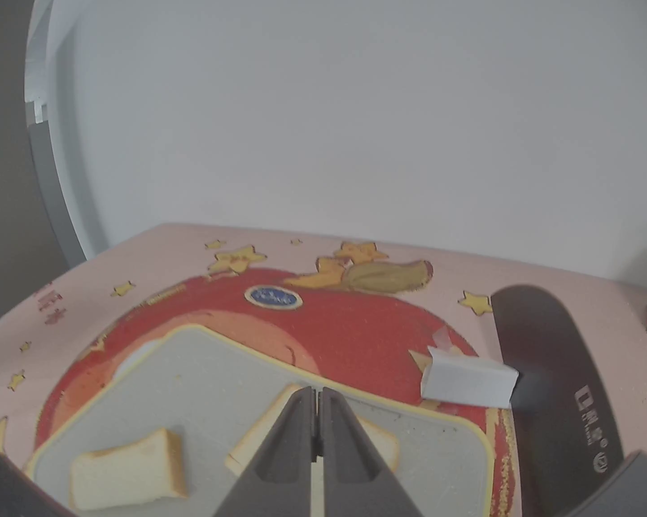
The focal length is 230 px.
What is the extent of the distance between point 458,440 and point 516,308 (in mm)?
94

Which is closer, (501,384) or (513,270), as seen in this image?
(501,384)

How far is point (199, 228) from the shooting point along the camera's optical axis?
45.3 centimetres

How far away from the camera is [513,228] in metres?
0.281

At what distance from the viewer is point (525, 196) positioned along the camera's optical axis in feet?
0.843

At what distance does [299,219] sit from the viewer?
393 millimetres

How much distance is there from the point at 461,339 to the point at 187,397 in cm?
21.8

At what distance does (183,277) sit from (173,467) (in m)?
0.242

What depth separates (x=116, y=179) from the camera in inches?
20.69

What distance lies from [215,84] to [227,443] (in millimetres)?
490

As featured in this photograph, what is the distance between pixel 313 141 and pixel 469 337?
12.58 inches

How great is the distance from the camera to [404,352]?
6.64 inches

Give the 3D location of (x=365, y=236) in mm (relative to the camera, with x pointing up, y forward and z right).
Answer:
(35, 367, 67)

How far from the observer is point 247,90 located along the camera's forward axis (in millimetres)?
321

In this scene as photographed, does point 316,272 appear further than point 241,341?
Yes

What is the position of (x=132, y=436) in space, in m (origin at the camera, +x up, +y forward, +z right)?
(-0.113, 0.096, -0.123)

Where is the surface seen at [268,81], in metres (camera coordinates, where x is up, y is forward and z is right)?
(0.275, 0.305, -0.083)

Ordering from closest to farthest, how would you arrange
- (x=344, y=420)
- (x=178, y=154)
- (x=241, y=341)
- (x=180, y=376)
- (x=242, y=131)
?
(x=344, y=420), (x=180, y=376), (x=241, y=341), (x=242, y=131), (x=178, y=154)

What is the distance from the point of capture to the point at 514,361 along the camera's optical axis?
117mm

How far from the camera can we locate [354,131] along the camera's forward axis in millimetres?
304

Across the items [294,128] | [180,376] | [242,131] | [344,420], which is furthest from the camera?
[242,131]

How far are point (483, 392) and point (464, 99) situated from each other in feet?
1.055
